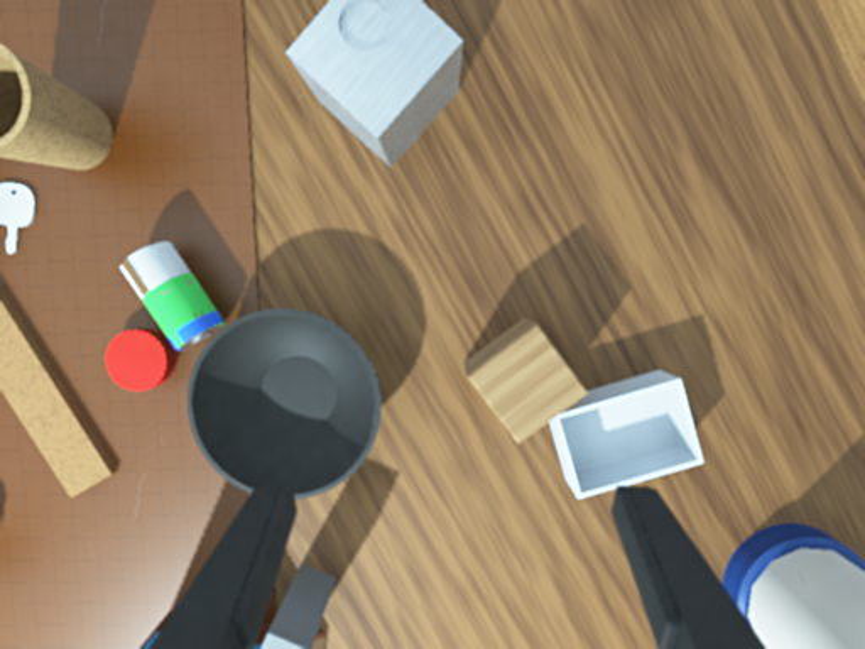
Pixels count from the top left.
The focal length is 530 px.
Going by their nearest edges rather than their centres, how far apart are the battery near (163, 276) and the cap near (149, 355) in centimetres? 1 centimetre.
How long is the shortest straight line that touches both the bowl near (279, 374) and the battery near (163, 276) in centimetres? 1 centimetre.
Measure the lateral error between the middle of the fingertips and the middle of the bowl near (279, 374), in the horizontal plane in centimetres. 10 centimetres.
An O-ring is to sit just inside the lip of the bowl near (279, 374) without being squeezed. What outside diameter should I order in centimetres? 11 centimetres.
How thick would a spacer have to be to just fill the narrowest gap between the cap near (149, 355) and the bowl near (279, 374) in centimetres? 3 centimetres.
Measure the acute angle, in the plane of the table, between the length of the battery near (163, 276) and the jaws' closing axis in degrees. 58°.
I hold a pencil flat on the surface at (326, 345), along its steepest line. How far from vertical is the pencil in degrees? 52°.
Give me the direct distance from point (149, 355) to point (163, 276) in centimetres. 6 centimetres.
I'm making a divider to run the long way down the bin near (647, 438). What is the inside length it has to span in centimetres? 8 centimetres.
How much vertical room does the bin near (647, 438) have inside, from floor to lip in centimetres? 3 centimetres.
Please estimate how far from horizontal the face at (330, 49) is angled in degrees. 0°.
